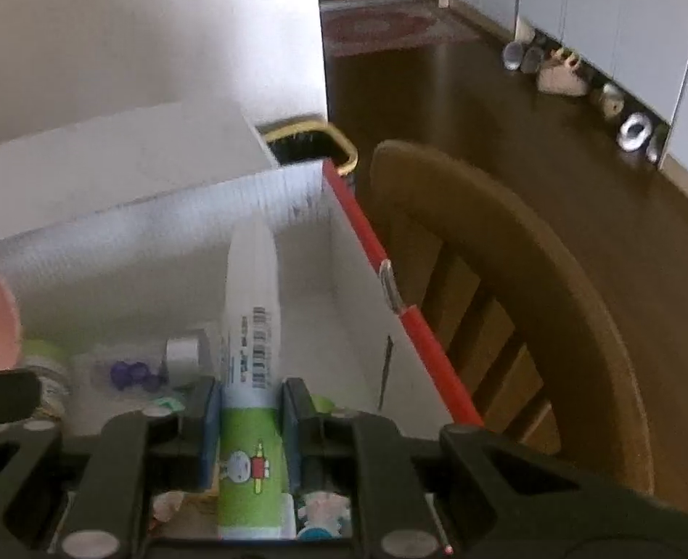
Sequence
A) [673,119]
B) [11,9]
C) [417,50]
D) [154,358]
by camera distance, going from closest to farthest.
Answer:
[154,358] → [11,9] → [673,119] → [417,50]

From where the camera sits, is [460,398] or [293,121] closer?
[460,398]

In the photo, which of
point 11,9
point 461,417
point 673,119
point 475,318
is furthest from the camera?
point 673,119

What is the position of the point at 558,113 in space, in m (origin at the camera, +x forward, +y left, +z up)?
(1.990, -0.881, 0.647)

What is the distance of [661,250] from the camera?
1478 millimetres

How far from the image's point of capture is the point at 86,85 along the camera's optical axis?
1116mm

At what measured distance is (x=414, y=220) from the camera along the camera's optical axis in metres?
0.483

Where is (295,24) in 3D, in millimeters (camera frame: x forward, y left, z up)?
(1203, 102, 614)

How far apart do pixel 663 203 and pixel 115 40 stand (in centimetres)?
173.3

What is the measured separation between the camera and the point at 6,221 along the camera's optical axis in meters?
0.437

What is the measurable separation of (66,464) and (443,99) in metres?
2.144

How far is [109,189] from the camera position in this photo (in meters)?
0.462

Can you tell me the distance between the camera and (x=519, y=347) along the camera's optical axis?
1.362 feet

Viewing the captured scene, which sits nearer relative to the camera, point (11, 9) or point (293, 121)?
point (11, 9)

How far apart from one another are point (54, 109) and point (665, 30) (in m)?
1.867

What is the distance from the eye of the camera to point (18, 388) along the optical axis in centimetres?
15.5

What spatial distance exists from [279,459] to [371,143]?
5.898 feet

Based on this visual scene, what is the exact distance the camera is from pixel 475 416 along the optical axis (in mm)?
195

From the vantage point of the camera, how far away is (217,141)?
513mm

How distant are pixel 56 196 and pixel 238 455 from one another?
0.432 m

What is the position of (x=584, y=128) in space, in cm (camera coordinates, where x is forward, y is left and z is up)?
(191.2, -95.6, 56.8)

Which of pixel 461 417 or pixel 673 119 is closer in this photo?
pixel 461 417

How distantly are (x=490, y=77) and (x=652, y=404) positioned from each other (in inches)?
61.72
